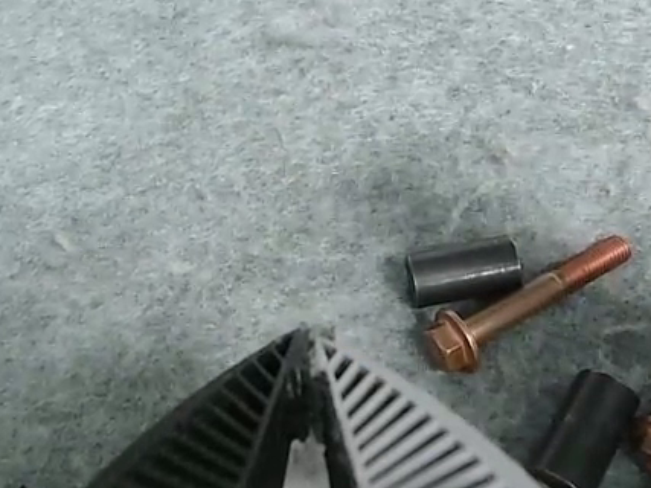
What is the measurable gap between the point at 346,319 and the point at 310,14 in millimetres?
151

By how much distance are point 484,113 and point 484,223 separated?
0.167ft

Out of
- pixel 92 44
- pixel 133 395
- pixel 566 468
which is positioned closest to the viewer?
pixel 566 468

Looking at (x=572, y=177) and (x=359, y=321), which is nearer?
(x=359, y=321)

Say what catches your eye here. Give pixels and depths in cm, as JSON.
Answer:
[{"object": "bolt", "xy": [525, 302], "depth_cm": 20.1}, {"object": "sleeve", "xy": [464, 272], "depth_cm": 20.5}]

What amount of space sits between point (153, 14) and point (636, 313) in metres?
0.234

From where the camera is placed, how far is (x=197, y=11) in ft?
1.011

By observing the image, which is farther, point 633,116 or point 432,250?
point 633,116

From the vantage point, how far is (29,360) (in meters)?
0.218

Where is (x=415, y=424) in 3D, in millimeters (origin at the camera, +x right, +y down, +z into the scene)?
(13, 27, 102)

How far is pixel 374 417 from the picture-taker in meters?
0.106

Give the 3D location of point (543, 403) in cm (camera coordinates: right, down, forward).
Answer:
(6.2, 4.5, 19.3)

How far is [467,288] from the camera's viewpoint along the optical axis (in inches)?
8.03

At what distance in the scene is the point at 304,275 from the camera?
225mm

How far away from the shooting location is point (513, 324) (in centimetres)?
20.0

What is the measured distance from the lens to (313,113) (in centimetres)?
26.6

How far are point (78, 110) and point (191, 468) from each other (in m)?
0.218

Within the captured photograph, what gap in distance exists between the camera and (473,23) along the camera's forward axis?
0.287 meters
